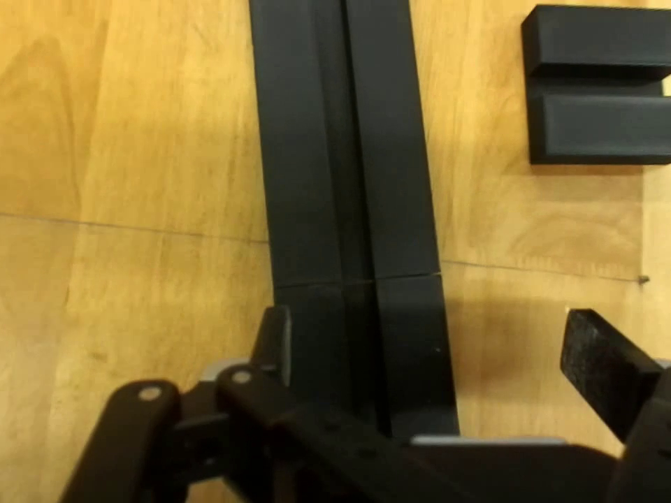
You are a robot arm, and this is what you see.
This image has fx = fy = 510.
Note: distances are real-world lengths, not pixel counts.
How distant is the spot at (393, 166) from the spot at (363, 249)? No need to be exact. Don't use digits.
Four centimetres.
How distant is the spot at (127, 27) from the spot at (363, 24)? No need to be exact. Don't use digits.
Ten centimetres.
How distant is the spot at (646, 250) from the spot at (244, 208)? No need to be exact. Don't use digits.
Seventeen centimetres.
For this image, determine the depth of the spot at (127, 27). No need to be exact. Don't use digits.
Twenty-one centimetres.
Find the distance between the spot at (363, 24) and the camera. No need to be exact. Don't use digits.
Twenty-one centimetres.
How far does the camera sit from the spot at (363, 249)? No need to be exact. Don't use digits.
Twenty centimetres.
